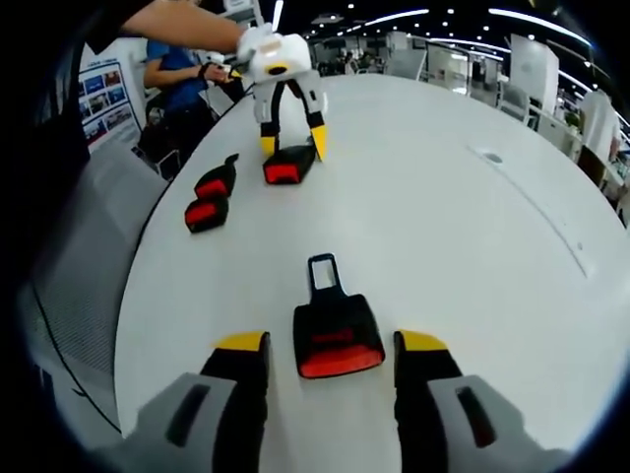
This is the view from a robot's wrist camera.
I need to know which of the spot at (178, 254) and the spot at (364, 66) is farther from the camera. Use a full sentence.

Checking the spot at (178, 254) against the spot at (364, 66), the farther from the camera turns out to be the spot at (364, 66).

Along the viewing direction, how far away is the spot at (305, 405)? Use meters. Use a full sentence.

The spot at (305, 405) has a depth from the camera of 0.100 metres.

Which is at less depth: the spot at (205, 91) or the spot at (295, 225)? Use a full sentence.

Checking the spot at (205, 91) against the spot at (295, 225), the one with less depth is the spot at (295, 225).

